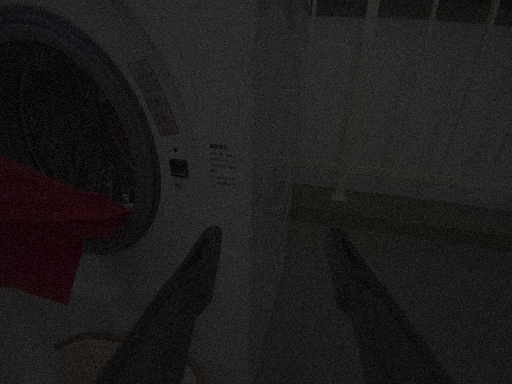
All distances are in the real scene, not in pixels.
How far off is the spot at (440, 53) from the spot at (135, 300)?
138.3 cm.
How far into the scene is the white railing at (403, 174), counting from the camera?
116.7 cm.
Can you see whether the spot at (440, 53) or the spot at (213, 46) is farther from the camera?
The spot at (440, 53).
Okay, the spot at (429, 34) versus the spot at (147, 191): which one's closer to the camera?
The spot at (147, 191).
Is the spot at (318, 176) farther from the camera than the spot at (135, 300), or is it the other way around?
The spot at (318, 176).
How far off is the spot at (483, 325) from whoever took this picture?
67.4 cm.
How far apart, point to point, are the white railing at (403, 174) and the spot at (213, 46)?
115.1 cm.
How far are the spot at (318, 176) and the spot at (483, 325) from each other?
87.3 cm.
